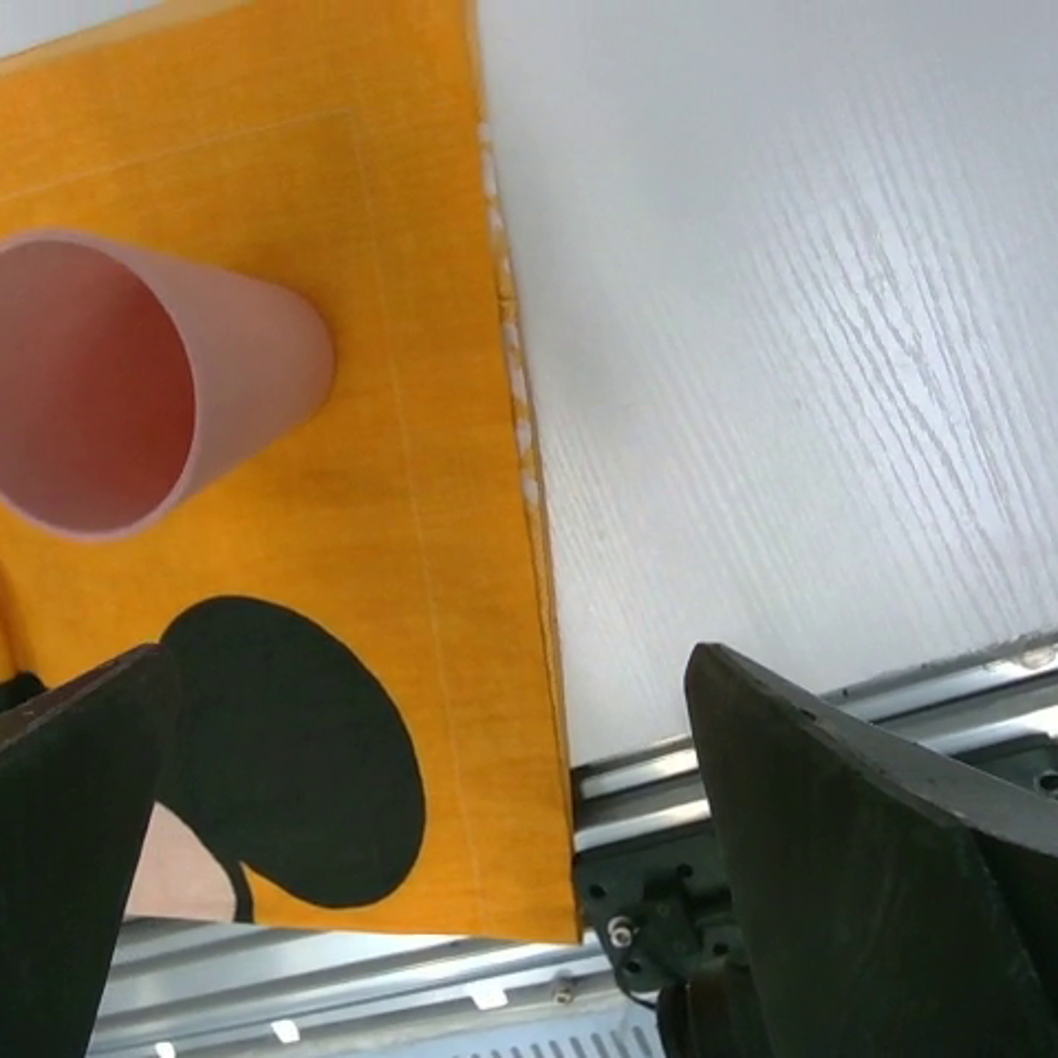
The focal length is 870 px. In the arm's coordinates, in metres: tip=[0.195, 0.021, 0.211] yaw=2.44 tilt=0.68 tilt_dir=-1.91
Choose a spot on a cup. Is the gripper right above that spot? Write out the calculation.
Cup: at (109, 386)
Where the gripper would land: (578, 469)
Error right in the image ≈ -0.157 m
Error up in the image ≈ 0.032 m
Image right, in the arm's axes = (cos(yaw), sin(yaw)) = (cos(2.44), sin(2.44)) = (-0.764, 0.645)
Image up, in the arm's axes = (-sin(yaw), cos(yaw)) = (-0.645, -0.764)
Move = error right × image right + error up × image up = -0.157 × (-0.764, 0.645) + 0.032 × (-0.645, -0.764) = (0.099, -0.126) m
Target = tip + move = (0.195, 0.021) + (0.099, -0.126) = (0.294, -0.105) m
Distance to move = √(0.099² + (-0.126)²) = 0.160 m
Lined up (within 0.02 m)? 0.160 ≥ 0.02, so no
